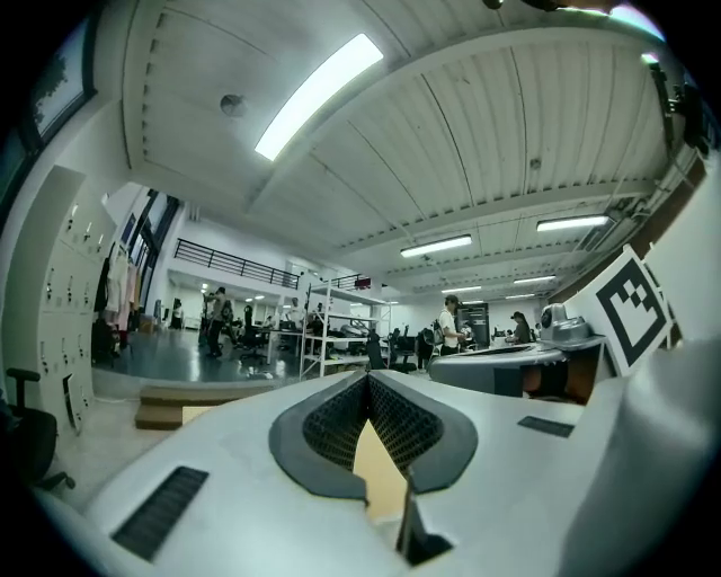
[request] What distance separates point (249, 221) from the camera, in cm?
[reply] Roughly 220.5 cm.
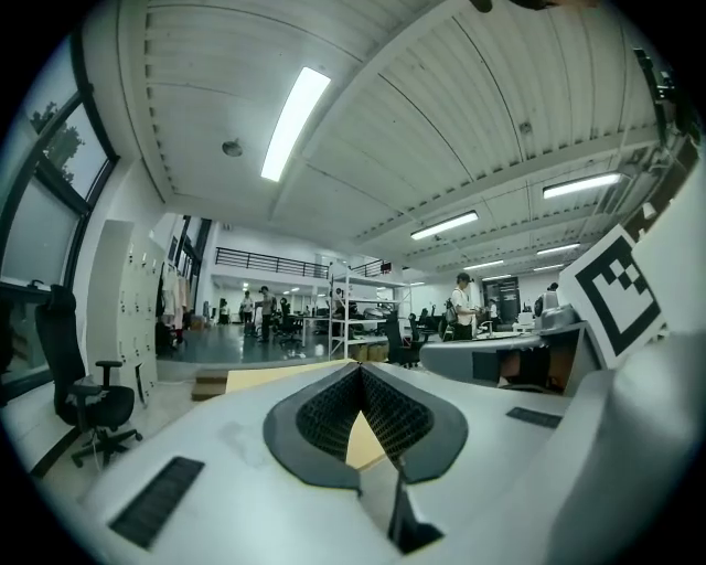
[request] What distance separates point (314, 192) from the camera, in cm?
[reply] Roughly 222.4 cm.
